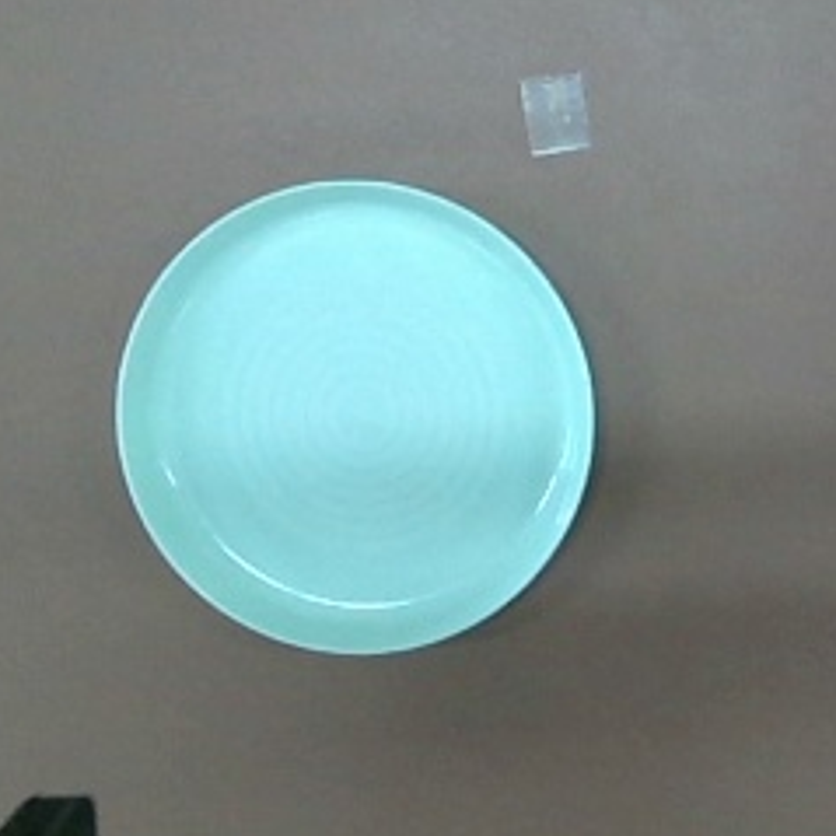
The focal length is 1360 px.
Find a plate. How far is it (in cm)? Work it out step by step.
Location: (355, 379)
Edge pixels: (117, 418), (592, 418)
Apparent size = 592 − 117 = 475 px
True size ≈ 18.4 cm
Depth = focal length × true size ÷ apparent size = 1360 × 18.4 ÷ 475 = 52.7 cm
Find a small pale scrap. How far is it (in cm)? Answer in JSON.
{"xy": [557, 124], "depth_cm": 52.7}
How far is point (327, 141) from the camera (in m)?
0.529
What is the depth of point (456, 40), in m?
0.525
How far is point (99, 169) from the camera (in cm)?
53.1
